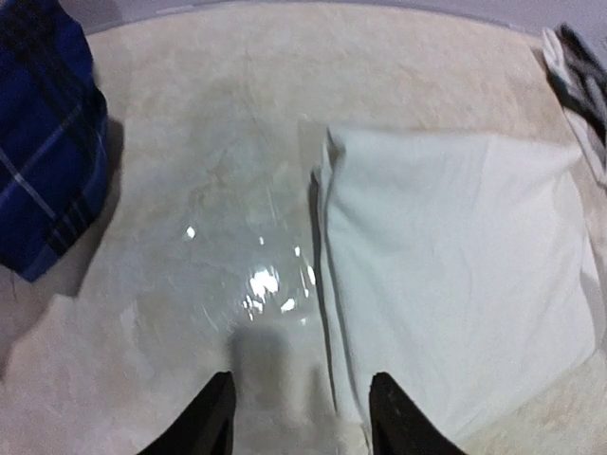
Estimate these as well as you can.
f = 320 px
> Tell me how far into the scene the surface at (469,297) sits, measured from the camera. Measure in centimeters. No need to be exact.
22 cm
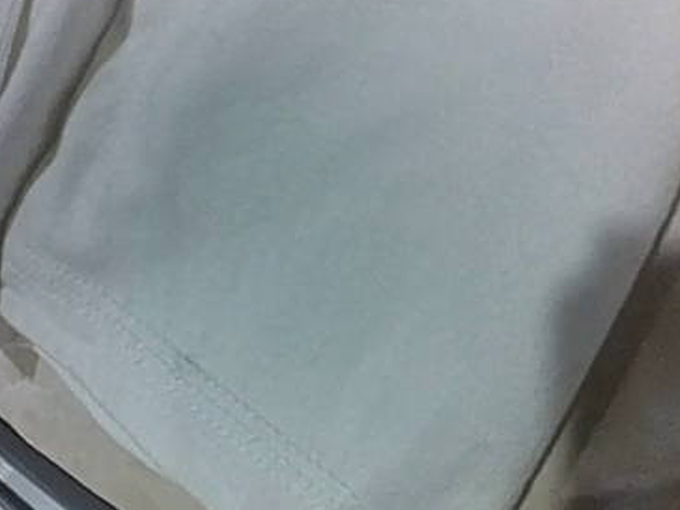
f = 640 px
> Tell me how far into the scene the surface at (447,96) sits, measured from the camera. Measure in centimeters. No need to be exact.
9 cm
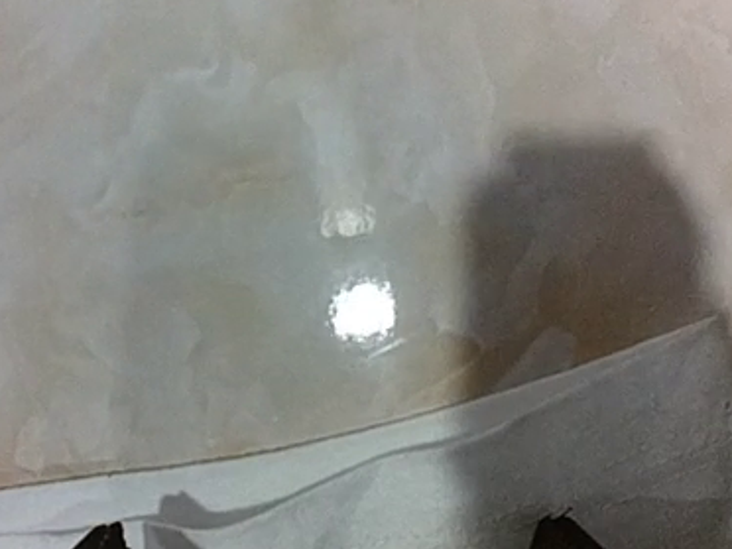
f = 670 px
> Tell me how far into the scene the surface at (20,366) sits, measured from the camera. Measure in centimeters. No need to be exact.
12 cm
